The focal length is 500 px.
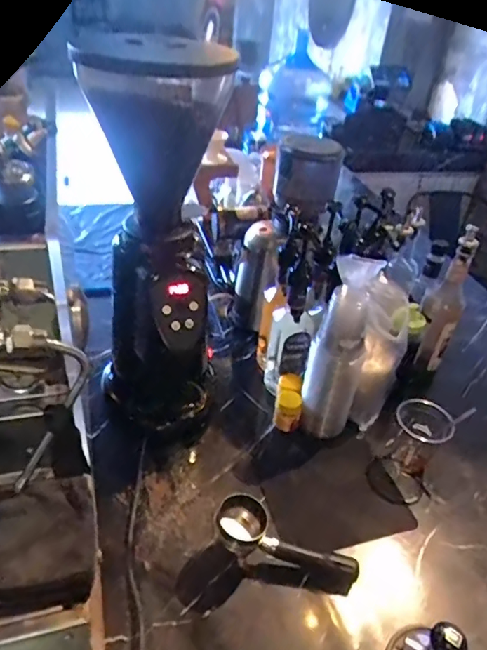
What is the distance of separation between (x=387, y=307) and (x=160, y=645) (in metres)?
0.618

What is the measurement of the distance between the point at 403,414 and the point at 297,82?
1673mm

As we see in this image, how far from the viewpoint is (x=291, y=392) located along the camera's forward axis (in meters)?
0.912

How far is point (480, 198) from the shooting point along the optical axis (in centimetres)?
241.3

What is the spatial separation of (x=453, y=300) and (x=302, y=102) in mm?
1429

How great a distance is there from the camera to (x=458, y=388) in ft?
3.438

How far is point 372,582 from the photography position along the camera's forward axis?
28.49 inches

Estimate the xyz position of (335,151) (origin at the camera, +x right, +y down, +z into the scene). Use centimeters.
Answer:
(17.4, -33.0, 95.7)

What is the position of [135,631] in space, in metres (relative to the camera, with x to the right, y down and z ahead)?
(-0.136, 0.384, 0.631)

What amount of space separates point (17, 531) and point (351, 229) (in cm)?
67.6

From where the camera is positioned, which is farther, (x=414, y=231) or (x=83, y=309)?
(x=414, y=231)

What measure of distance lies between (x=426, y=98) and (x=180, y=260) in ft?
7.793

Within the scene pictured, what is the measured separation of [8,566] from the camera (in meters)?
0.517

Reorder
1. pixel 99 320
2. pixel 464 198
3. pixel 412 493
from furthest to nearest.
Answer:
1. pixel 464 198
2. pixel 99 320
3. pixel 412 493

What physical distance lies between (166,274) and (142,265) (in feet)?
0.124

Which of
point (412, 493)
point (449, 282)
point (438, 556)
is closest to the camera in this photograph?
point (438, 556)

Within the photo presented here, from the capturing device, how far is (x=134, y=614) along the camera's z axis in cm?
64.7

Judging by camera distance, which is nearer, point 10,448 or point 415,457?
point 10,448

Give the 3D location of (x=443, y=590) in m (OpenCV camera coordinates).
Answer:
(0.282, 0.376, 0.713)

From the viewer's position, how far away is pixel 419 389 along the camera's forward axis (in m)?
1.010

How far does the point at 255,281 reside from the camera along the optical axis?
1.062 m

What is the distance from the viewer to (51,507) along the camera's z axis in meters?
0.564

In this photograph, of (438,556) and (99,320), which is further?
(99,320)
